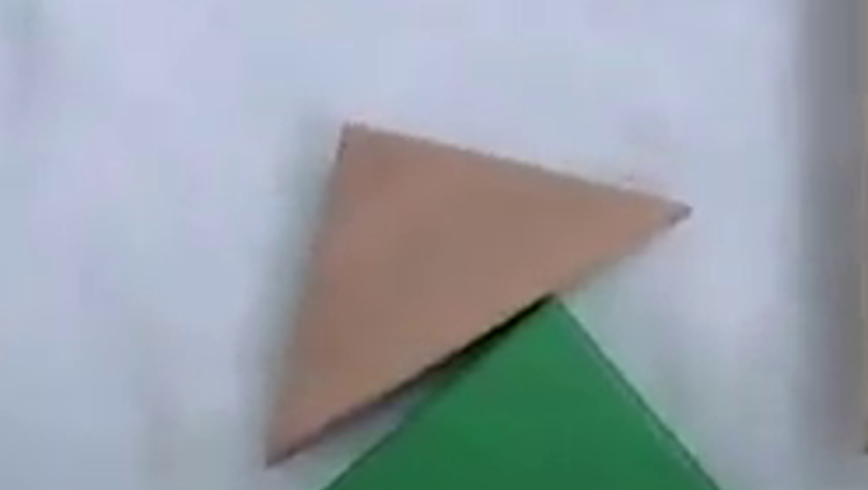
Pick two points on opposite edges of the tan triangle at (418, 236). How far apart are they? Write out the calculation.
True size ≈ 2.3 cm
Opposite edges: (354, 126), (478, 337)
Apparent size = √((478 − 354)² + (337 − 126)²) = 245 px
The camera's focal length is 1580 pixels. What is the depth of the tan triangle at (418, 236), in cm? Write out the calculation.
Depth = focal length × true size ÷ apparent size = 1580 × 2.3 ÷ 245 = 14.8 cm
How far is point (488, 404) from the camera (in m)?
0.15
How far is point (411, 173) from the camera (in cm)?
14.8
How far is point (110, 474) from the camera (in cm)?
16.0
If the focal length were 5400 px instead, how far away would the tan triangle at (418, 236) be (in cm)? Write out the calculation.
Depth = focal length × true size ÷ apparent size = 5400 × 2.3 ÷ 245 = 50.7 cm
